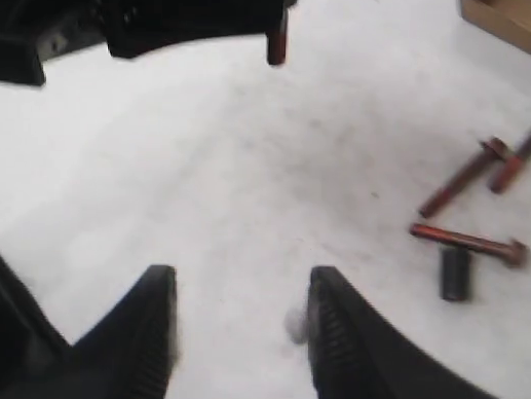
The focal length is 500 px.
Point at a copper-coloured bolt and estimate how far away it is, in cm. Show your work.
Pixel: (494, 150)
Opposite edges: (419, 209), (502, 142)
Size in pixels = √((502 - 419)² + (209 - 142)²) = 107 px
Physical size ≈ 7.2 cm
Depth = focal length · physical size / size in pixels = 500 · 7.2 / 107 = 33.6 cm
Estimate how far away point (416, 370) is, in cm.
7.5
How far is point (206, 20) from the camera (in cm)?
20.5
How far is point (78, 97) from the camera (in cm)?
57.6
